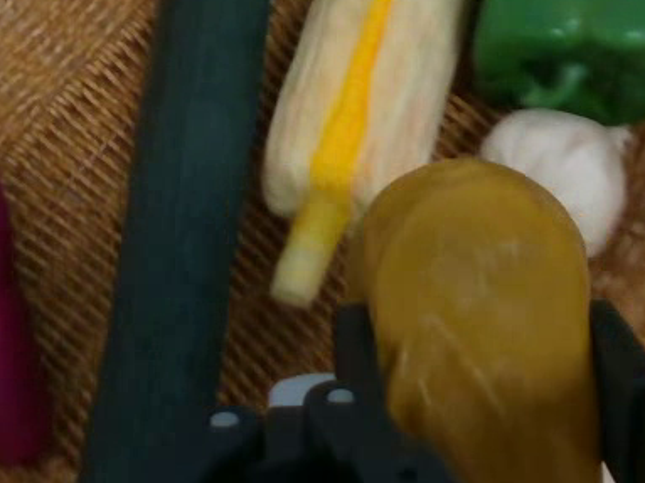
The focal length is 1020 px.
What's the z-distance of point 103,431 from the camera (metres)? Return JSON. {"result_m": 0.282}
Camera-wise, point 135,421 or point 627,372, which is closer? Return JSON. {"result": "point 627,372"}
Which one's further back, point 245,367 or point 371,396? Return JSON. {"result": "point 245,367"}
Checking: how far is point 484,51 from my camera right now (metres)? Return JSON. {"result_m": 0.324}
Estimate the real-world distance between point 371,396 and point 627,372. (Unit: metres) Return JSON. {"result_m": 0.043}
